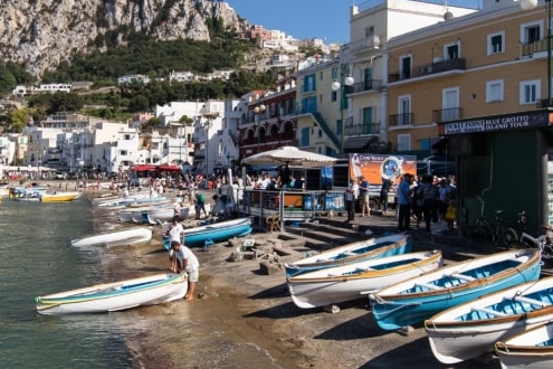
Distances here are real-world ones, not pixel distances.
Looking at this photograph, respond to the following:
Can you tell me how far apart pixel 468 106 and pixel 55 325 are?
1127 inches

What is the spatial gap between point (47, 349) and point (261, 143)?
1903 inches

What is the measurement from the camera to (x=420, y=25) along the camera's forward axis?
147ft

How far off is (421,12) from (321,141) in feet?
40.2

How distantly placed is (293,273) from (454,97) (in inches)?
1028

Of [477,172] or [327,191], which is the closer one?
[477,172]

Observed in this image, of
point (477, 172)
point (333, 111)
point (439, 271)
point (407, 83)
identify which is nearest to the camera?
point (439, 271)

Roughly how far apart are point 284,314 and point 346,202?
10608mm

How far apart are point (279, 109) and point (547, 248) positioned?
150 feet

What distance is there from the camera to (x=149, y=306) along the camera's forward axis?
53.1 ft

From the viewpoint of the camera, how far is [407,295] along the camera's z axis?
11.6m

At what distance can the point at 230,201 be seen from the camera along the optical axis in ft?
106

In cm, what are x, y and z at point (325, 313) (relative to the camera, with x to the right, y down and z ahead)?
(103, 281, 1393)

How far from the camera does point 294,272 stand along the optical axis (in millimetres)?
14487

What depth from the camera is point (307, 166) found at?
27.9 meters

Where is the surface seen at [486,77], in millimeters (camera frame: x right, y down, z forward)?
(11475, -5961, 35637)

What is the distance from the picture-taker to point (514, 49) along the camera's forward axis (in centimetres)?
3434

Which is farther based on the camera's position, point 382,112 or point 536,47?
point 382,112

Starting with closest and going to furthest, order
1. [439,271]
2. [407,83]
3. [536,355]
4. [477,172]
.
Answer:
[536,355]
[439,271]
[477,172]
[407,83]

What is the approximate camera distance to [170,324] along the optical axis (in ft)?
47.5

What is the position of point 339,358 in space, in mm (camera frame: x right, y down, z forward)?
(1050, 3023, 11206)

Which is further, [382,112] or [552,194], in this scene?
[382,112]

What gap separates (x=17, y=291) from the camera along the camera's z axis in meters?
18.9
